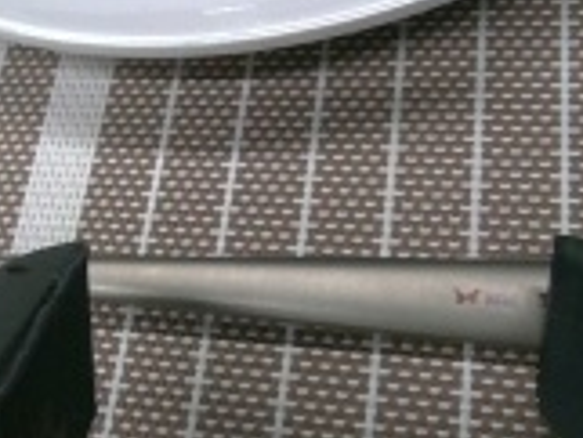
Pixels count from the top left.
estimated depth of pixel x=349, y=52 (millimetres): 136
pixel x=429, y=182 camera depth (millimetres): 124
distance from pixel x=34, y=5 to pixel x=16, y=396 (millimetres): 82
